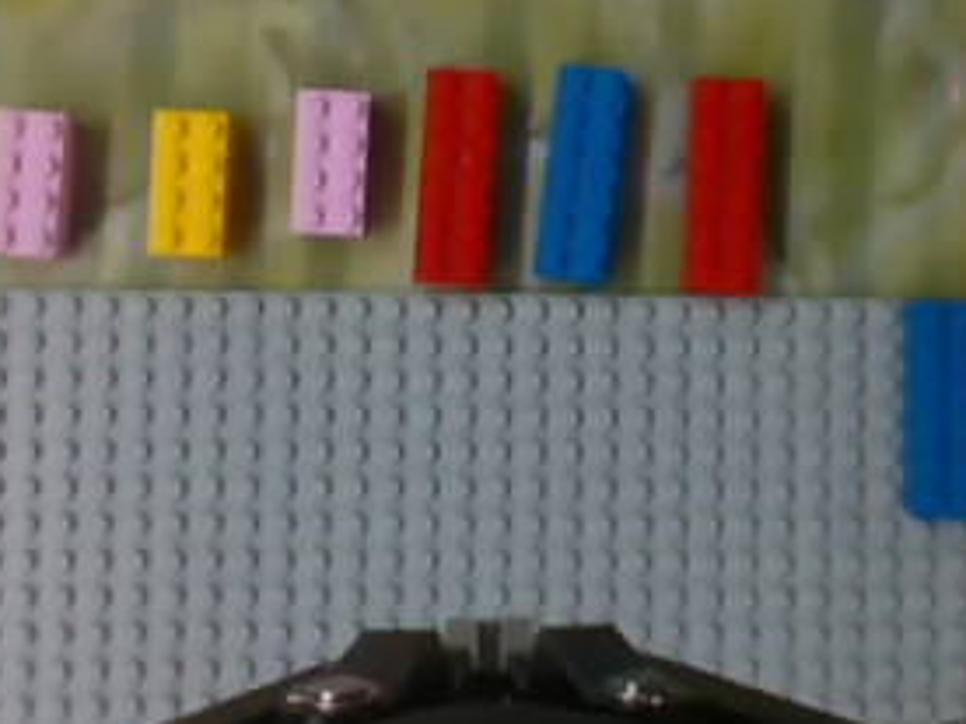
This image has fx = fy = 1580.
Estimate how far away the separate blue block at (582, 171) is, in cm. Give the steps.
True size ≈ 4.8 cm
Endpoints: (569, 283), (595, 67)
Apparent size = √((595 - 569)² + (283 - 67)²) = 218 px
Distance from the camera = focal length × true size / apparent size = 1580 × 4.8 / 218 = 34.8 cm
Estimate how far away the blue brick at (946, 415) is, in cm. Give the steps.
True size ≈ 4.7 cm
Endpoints: (946, 302), (946, 519)
Apparent size = 519 - 302 = 217 px
Distance from the camera = focal length × true size / apparent size = 1580 × 4.7 / 217 = 34.2 cm
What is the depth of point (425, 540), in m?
0.351
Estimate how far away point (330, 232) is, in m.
0.345
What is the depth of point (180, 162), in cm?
34.3
